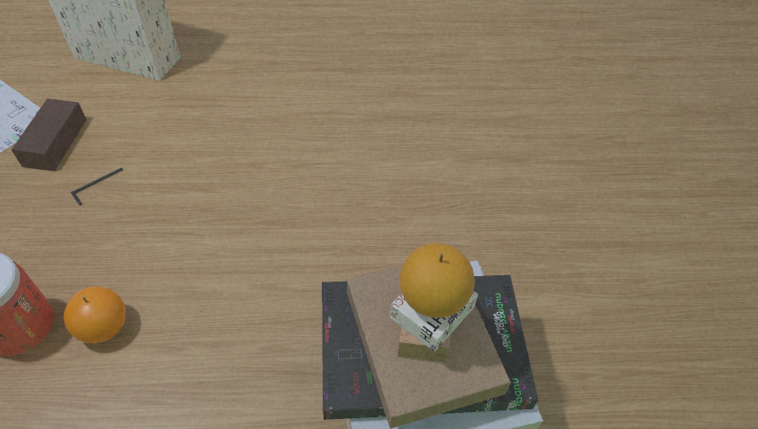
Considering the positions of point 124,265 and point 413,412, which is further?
point 124,265

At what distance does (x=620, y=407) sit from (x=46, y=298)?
672 millimetres

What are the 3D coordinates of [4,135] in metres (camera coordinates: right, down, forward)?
(-0.544, -0.115, 0.902)

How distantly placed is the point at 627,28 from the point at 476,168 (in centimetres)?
45.5

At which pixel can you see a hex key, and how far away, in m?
(92,183), 0.848 m

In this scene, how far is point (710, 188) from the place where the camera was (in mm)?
878

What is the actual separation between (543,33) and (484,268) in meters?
0.512

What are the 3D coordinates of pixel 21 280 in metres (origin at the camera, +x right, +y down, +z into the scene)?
(-0.378, 0.069, 0.656)

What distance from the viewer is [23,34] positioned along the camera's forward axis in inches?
41.17

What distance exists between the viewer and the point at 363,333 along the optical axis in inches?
23.57

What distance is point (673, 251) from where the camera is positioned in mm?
809

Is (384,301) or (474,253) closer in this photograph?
(384,301)

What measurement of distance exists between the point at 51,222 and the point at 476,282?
21.80 inches

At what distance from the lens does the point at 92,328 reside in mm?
670

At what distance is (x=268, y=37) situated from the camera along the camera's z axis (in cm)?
106.0

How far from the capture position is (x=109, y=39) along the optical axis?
948 mm

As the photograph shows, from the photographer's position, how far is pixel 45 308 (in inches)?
27.52

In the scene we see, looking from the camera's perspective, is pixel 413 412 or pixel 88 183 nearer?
pixel 413 412
